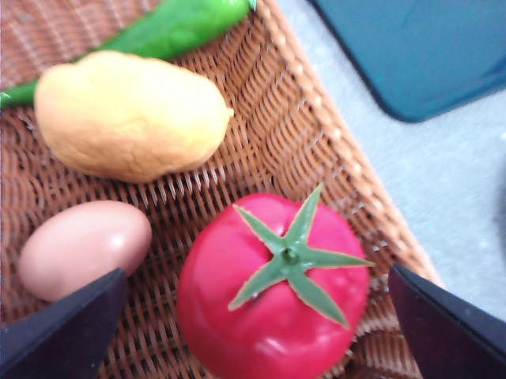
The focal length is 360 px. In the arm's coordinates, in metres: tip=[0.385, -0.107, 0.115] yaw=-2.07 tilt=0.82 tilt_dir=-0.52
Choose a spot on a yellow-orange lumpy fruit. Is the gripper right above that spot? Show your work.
Yellow-orange lumpy fruit: pixel (130, 114)
Going straight down, the gripper lands at: (261, 279)
Error right in the picture ~ -0.060 m
Error up in the picture ~ 0.078 m
Picture right, in the arm's axes = (cos(yaw), sin(yaw)) = (cos(-2.07), sin(-2.07)) = (-0.479, -0.878)
Picture up, in the arm's axes = (-sin(yaw), cos(yaw)) = (0.878, -0.479)
Move = error right * picture right + error up * picture up = -0.060 * (-0.479, -0.878) + 0.078 * (0.878, -0.479) = (0.097, 0.015) m
New position = tip + move = (0.385, -0.107) + (0.097, 0.015) = (0.482, -0.092) m
Length of the move = sqrt(0.097**2 + 0.015**2) = 0.098 m
Lined up (within 0.02 m)? 0.098 >= 0.02, so no
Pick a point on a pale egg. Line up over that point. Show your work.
Pale egg: pixel (83, 249)
Going straight down, the gripper lands at: (261, 279)
Error right in the picture ~ -0.079 m
Error up in the picture ~ 0.020 m
Picture right, in the arm's axes = (cos(yaw), sin(yaw)) = (cos(-2.07), sin(-2.07)) = (-0.479, -0.878)
Picture up, in the arm's axes = (-sin(yaw), cos(yaw)) = (0.878, -0.479)
Move = error right * picture right + error up * picture up = -0.079 * (-0.479, -0.878) + 0.020 * (0.878, -0.479) = (0.055, 0.060) m
New position = tip + move = (0.385, -0.107) + (0.055, 0.060) = (0.440, -0.047) m
Length of the move = sqrt(0.055**2 + 0.060**2) = 0.081 m
Lined up already (within 0.02 m)? 0.081 >= 0.02, so no
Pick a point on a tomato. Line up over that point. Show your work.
Tomato: pixel (269, 315)
Going straight down, the gripper lands at: (261, 279)
Error right in the picture ~ 0.003 m
Error up in the picture ~ -0.011 m
Picture right, in the arm's axes = (cos(yaw), sin(yaw)) = (cos(-2.07), sin(-2.07)) = (-0.479, -0.878)
Picture up, in the arm's axes = (-sin(yaw), cos(yaw)) = (0.878, -0.479)
Move = error right * picture right + error up * picture up = 0.003 * (-0.479, -0.878) + (-0.011) * (0.878, -0.479) = (-0.011, 0.003) m
New position = tip + move = (0.385, -0.107) + (-0.011, 0.003) = (0.374, -0.104) m
Length of the move = sqrt((-0.011)**2 + 0.003**2) = 0.011 m
Lined up already (within 0.02 m)? 0.011 < 0.02, so yes
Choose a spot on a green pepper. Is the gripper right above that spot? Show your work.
Green pepper: pixel (173, 28)
Going straight down, the gripper lands at: (261, 279)
Error right in the picture ~ -0.049 m
Error up in the picture ~ 0.145 m
Picture right, in the arm's axes = (cos(yaw), sin(yaw)) = (cos(-2.07), sin(-2.07)) = (-0.479, -0.878)
Picture up, in the arm's axes = (-sin(yaw), cos(yaw)) = (0.878, -0.479)
Move = error right * picture right + error up * picture up = -0.049 * (-0.479, -0.878) + 0.145 * (0.878, -0.479) = (0.151, -0.026) m
New position = tip + move = (0.385, -0.107) + (0.151, -0.026) = (0.536, -0.133) m
Length of the move = sqrt(0.151**2 + (-0.026)**2) = 0.153 m
Lined up (within 0.02 m)? 0.153 >= 0.02, so no
